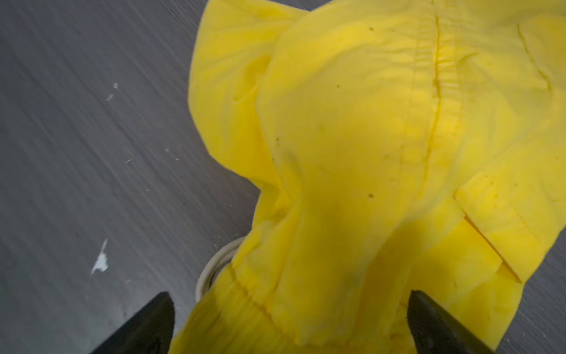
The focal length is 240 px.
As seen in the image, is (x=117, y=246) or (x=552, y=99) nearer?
(x=552, y=99)

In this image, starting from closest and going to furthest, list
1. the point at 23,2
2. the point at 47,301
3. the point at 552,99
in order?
the point at 552,99 → the point at 47,301 → the point at 23,2

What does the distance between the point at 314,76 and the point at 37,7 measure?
27.1cm

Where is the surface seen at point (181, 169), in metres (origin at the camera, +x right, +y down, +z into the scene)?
(-0.082, -0.006, 0.200)

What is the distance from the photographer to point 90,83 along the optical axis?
20.7 cm

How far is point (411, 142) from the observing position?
0.097m

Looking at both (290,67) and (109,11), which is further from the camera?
(109,11)

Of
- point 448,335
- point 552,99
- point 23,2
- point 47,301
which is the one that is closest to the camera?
point 448,335

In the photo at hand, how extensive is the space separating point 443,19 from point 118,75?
249 millimetres

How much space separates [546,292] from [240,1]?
369mm

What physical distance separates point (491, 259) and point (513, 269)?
1.3cm

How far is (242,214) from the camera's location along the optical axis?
0.197 metres

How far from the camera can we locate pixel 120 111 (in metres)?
0.205

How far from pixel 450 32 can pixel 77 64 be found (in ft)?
0.918

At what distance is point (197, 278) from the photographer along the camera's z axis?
182mm

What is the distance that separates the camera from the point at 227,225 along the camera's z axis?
194 mm

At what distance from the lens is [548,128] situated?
124mm

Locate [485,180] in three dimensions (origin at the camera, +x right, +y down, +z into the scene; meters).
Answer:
(0.107, 0.002, 0.124)

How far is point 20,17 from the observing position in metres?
0.213

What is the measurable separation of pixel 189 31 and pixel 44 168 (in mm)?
159

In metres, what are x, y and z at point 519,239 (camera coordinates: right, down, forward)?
(0.137, 0.034, 0.137)

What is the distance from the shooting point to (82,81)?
20.7 centimetres
